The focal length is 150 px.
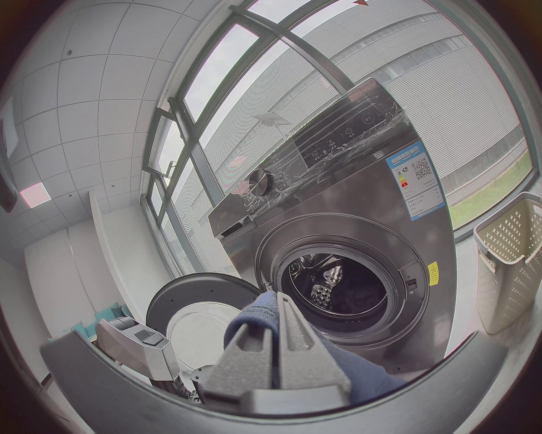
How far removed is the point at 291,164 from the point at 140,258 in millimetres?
4128

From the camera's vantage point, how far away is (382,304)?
298mm

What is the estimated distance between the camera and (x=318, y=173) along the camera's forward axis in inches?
9.56

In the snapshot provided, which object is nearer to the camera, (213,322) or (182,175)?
(213,322)

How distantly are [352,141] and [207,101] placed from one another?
1879 mm

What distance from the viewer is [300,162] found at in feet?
0.84

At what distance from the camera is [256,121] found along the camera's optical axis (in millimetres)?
1142

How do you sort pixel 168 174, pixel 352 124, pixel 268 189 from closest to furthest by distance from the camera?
1. pixel 352 124
2. pixel 268 189
3. pixel 168 174

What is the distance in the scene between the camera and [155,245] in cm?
307.6

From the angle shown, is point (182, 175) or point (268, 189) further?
point (182, 175)

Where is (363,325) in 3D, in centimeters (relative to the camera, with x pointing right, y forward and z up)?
(25.6, 31.0, -30.7)

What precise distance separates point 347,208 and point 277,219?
0.15 meters

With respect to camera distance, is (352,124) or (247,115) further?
(247,115)

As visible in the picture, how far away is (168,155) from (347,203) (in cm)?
277.3

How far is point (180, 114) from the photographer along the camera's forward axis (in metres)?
1.52

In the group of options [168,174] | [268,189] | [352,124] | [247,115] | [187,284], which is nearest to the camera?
[352,124]

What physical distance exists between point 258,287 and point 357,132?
48.5cm

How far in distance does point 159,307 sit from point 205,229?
5.869 feet

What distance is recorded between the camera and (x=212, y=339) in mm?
309

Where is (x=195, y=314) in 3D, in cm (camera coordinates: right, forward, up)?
(-21.8, 33.8, -27.8)

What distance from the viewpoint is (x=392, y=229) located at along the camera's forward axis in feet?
0.68

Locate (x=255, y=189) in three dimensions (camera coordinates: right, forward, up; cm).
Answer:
(-3.7, 32.2, 6.0)

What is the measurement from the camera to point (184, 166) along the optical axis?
188.1 centimetres
